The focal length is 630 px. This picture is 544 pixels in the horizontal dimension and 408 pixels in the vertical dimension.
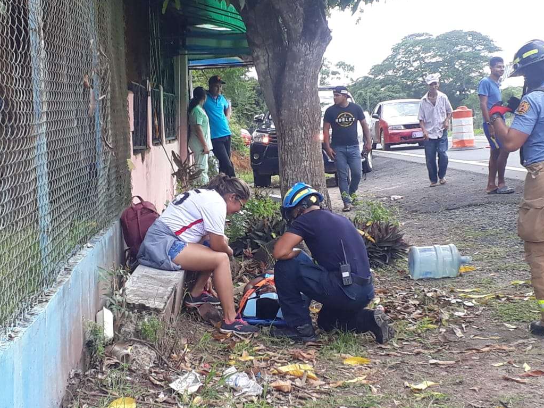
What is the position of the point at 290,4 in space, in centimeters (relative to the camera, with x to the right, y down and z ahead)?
(18, -198, 627)

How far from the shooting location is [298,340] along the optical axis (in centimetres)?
467

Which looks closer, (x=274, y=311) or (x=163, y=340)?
(x=163, y=340)

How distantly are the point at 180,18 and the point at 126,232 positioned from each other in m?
5.47

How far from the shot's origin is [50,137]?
331cm

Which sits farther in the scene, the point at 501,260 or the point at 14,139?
the point at 501,260

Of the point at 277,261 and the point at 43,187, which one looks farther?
the point at 277,261

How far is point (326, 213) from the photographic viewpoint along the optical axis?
4.51 metres

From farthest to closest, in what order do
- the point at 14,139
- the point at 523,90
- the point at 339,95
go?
the point at 339,95, the point at 523,90, the point at 14,139

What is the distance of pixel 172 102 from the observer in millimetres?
10981

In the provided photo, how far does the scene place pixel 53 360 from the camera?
2950 millimetres

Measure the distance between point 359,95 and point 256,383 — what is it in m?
55.3

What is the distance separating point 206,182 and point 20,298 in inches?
294

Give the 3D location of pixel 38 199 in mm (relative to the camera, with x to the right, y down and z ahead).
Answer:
(-1122, -23, 3028)

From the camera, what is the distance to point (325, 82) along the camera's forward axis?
50876 millimetres

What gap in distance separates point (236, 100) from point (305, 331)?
1971cm

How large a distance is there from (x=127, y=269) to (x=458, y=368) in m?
2.51

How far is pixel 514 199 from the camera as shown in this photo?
869cm

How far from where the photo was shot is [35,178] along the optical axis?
9.81 ft

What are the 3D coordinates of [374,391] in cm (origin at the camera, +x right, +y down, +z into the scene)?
(59, 108, 365)

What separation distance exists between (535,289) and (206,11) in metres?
6.24

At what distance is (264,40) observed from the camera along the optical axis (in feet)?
21.6

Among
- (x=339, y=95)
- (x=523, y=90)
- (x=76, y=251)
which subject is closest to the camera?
(x=76, y=251)
